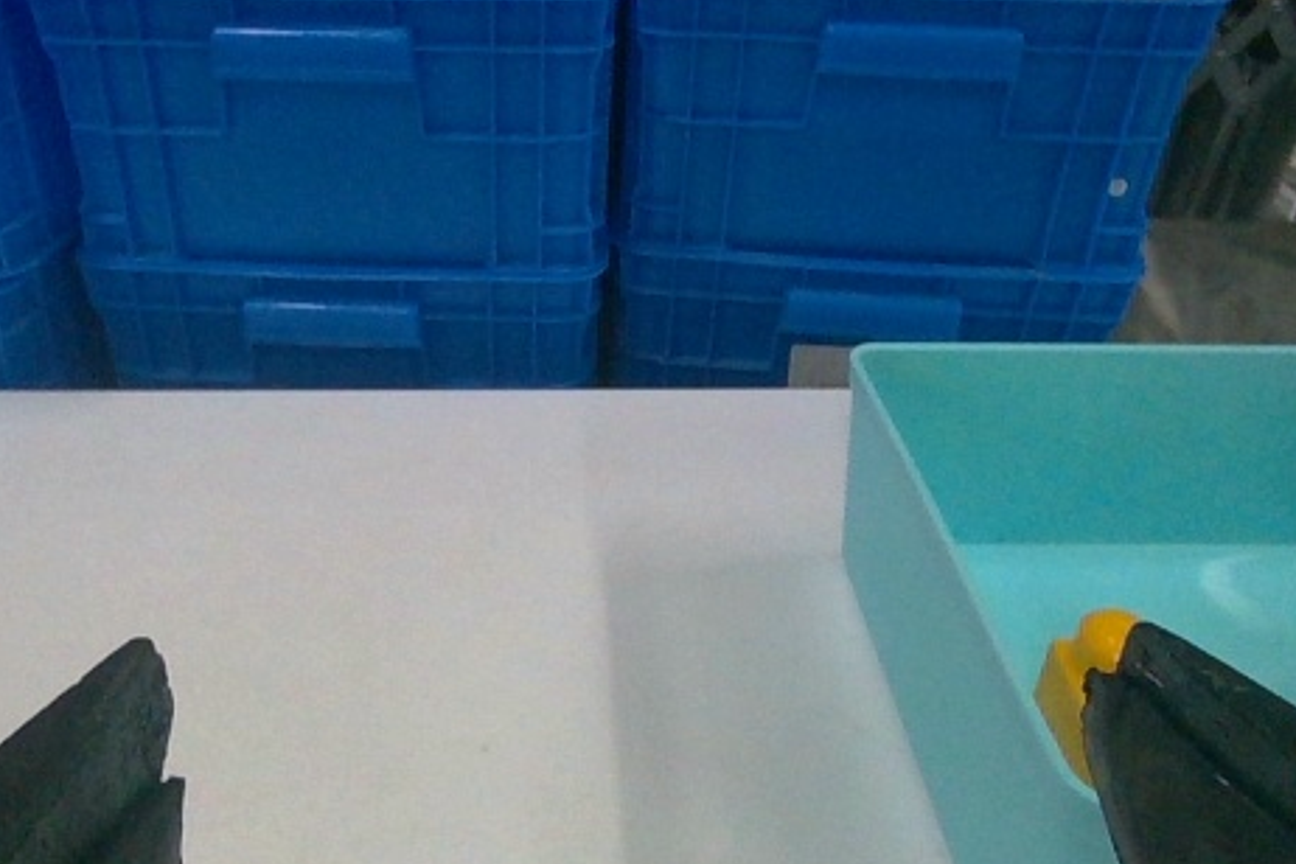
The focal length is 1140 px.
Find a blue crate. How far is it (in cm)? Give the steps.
Position in the image: (267, 116)
Edges: (59, 73), (609, 79)
Apparent span = √((609 - 59)² + (79 - 73)²) = 550 px
Physical span ≈ 29.3 cm
Depth = focal length · physical span / apparent span = 1140 · 29.3 / 550 = 60.7 cm
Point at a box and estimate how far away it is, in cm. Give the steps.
Position in the image: (820, 119)
Edges: (630, 70), (1182, 96)
Apparent span = √((1182 - 630)² + (96 - 70)²) = 553 px
Physical span ≈ 30.5 cm
Depth = focal length · physical span / apparent span = 1140 · 30.5 / 553 = 62.9 cm
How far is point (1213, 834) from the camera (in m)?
0.09
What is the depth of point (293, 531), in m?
0.53
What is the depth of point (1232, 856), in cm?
8.6
